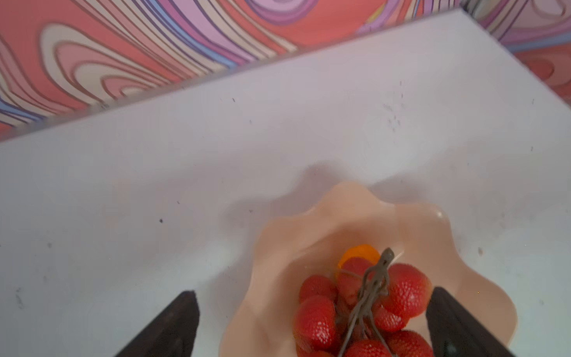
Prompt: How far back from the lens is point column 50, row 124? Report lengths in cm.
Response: Point column 50, row 124 sits about 41.0 centimeters away.

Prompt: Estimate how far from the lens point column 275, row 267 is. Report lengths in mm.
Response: Estimated at 268 millimeters.

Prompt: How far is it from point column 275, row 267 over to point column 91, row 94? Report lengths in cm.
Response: 37.7 centimeters or so.

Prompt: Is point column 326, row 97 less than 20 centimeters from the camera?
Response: no

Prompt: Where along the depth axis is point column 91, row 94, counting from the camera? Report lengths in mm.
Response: It's about 414 millimeters away.

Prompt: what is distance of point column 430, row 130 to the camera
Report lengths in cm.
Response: Approximately 38.6 centimeters.

